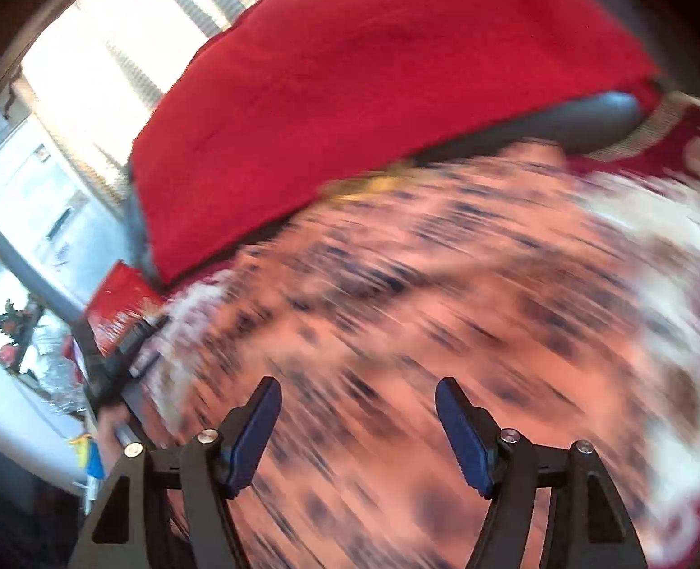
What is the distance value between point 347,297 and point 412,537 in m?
0.198

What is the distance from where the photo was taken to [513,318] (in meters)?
0.161

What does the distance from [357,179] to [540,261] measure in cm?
29.0

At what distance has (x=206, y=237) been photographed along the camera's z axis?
0.571 meters

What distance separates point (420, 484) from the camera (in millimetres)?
126

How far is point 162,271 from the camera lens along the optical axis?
0.712 meters

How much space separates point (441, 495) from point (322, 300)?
19.3 cm

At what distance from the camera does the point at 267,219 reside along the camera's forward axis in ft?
1.609

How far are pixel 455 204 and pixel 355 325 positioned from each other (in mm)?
167

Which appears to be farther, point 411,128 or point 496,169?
point 411,128

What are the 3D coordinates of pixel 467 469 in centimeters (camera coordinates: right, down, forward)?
(3.7, 5.7, 6.7)

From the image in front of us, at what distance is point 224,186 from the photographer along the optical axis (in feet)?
1.686

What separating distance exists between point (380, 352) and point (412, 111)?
1.083ft

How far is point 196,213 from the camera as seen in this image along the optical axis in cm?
57.1

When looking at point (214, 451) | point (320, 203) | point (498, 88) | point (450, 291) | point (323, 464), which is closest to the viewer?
point (214, 451)

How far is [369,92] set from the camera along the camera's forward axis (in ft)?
1.134

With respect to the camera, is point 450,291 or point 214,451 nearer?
point 214,451

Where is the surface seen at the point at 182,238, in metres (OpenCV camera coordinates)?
(-0.429, -0.125, 0.616)

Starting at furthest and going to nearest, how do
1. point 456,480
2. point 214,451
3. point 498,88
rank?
point 498,88
point 456,480
point 214,451

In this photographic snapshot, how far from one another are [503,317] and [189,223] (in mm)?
675

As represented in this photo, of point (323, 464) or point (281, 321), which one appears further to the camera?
point (281, 321)

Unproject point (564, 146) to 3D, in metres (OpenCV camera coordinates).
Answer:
(0.281, -0.192, 0.251)

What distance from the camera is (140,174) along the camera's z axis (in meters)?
0.655
